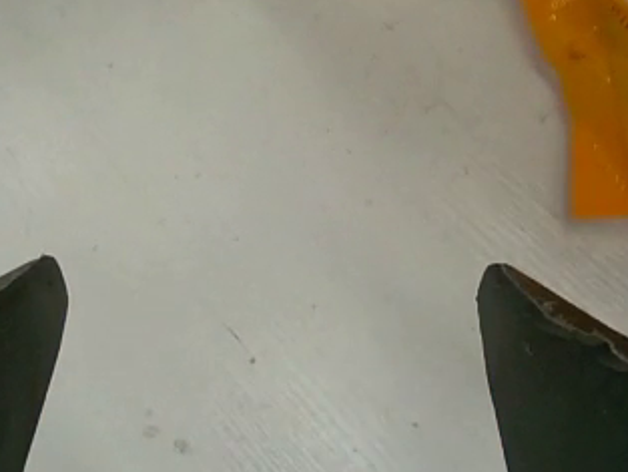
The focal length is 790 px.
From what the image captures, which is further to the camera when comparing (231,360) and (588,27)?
(231,360)

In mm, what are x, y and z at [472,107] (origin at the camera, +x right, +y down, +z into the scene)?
(67, -54, 330)

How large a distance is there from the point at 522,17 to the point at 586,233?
95mm

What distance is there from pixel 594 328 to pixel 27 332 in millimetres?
89

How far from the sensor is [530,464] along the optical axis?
12.1 cm

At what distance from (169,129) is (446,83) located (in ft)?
0.41

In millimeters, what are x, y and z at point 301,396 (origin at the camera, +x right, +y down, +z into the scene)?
(-5, 66, 332)

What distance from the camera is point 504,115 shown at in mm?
327

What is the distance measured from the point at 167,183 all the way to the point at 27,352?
229mm

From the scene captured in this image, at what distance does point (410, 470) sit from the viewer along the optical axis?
1.048ft

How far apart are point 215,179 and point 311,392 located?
10.2 centimetres

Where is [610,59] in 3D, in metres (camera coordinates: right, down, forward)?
(0.107, -0.064, 0.281)

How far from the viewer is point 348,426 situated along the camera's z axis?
0.33 meters

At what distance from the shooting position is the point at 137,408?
34.6cm

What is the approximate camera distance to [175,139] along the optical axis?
35.6cm

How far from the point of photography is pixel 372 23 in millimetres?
343

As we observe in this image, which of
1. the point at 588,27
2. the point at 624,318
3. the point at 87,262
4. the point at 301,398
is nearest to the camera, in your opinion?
the point at 588,27

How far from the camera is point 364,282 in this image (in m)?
0.33

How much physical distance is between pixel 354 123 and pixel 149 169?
0.10 m

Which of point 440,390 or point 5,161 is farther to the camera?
point 5,161

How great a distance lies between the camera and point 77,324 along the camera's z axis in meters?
0.36

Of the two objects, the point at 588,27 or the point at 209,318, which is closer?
the point at 588,27

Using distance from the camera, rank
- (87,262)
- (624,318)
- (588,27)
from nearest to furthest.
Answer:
(588,27) < (624,318) < (87,262)
